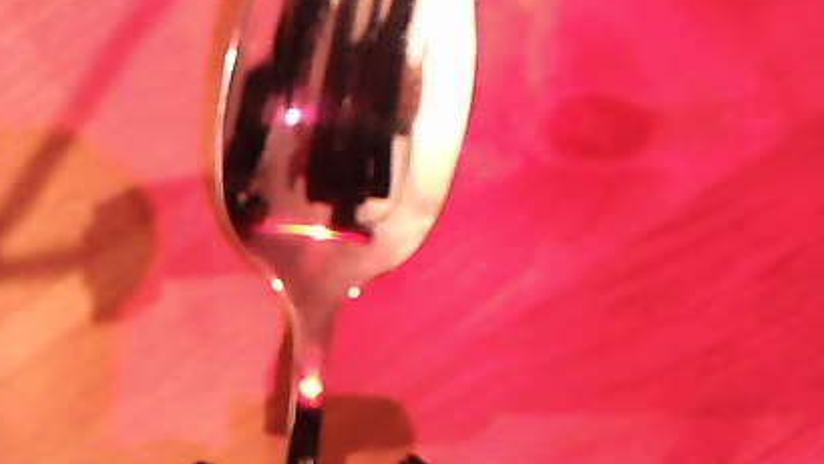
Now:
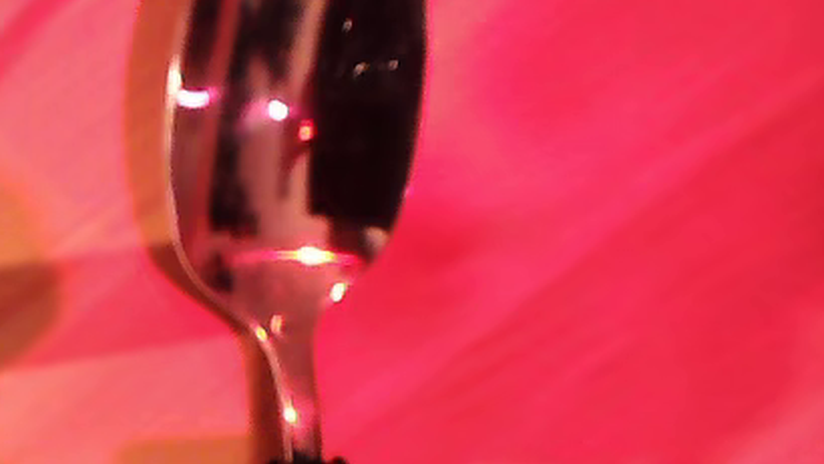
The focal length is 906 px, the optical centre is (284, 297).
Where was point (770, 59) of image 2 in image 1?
out of view
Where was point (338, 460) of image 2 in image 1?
on the gripper
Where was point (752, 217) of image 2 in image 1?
out of view
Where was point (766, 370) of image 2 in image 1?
out of view
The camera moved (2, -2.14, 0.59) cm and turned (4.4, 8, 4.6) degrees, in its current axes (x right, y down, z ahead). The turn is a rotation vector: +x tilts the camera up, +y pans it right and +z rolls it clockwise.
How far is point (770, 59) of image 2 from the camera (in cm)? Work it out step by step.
Same point in image 1: out of view, so can't triangulate
Depth by eye ≈ 16.4 cm
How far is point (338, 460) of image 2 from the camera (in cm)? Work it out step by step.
Same point in image 1: it moves with the camera, so can't triangulate
Depth by eye ≈ 13.1 cm
